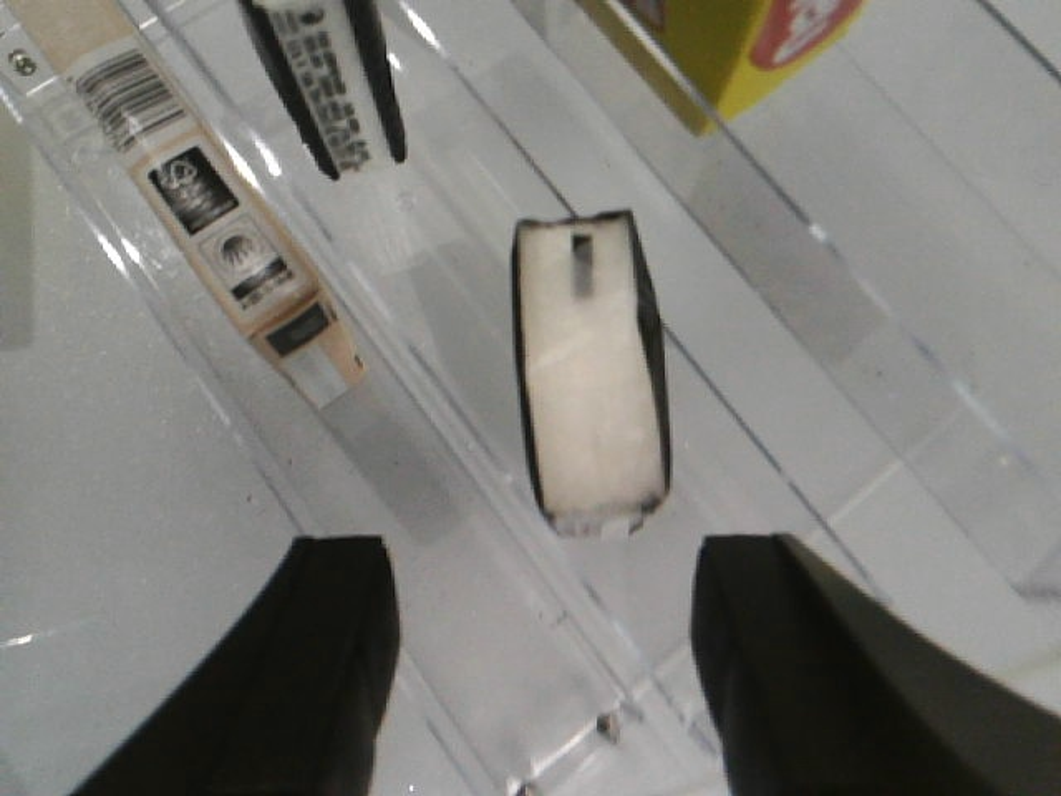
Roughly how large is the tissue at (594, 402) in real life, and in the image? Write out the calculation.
Real span ≈ 5.6 cm
Opposite edges: (577, 219), (606, 524)
Apparent span = sqrt((606 - 577)^2 + (524 - 219)^2) = 306 px
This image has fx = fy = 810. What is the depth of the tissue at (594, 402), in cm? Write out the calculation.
Distance = focal length * real span / apparent span = 810 * 5.6 / 306 = 14.8 cm
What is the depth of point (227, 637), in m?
0.090
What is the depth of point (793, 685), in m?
0.084
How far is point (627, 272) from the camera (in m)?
0.150
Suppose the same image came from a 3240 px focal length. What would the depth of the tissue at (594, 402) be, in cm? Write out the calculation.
Distance = focal length * real span / apparent span = 3240 * 5.6 / 306 = 59.3 cm
